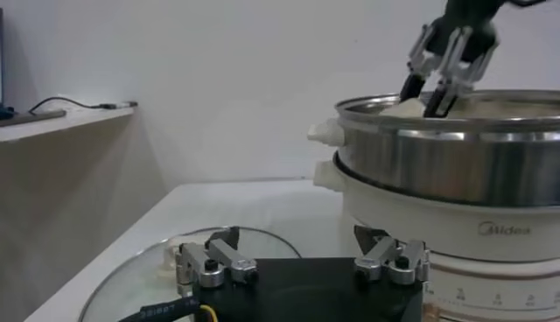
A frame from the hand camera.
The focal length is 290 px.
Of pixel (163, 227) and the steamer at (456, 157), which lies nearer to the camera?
The steamer at (456, 157).
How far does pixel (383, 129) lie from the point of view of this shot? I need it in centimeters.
About 27.2 cm.
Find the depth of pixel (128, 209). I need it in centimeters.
About 80.5 cm.
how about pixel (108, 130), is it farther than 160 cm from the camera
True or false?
False.
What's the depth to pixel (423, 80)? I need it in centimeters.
About 36.2 cm.
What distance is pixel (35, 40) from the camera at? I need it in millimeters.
About 693 mm.
